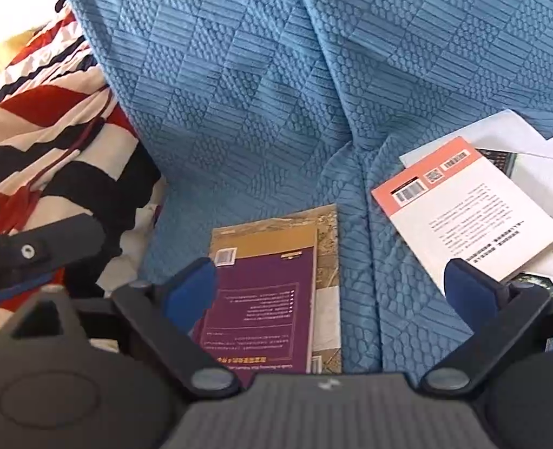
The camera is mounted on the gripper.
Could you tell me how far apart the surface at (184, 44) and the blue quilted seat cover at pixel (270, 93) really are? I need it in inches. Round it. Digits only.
6
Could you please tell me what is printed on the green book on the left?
The book on the left is actually purple and tan rather than green, with lines of small text and a barcode on it.
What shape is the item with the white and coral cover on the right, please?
It is rectangular.
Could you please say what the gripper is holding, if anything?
The gripper does not appear to be holding anything, as its jaws are open with nothing between them.
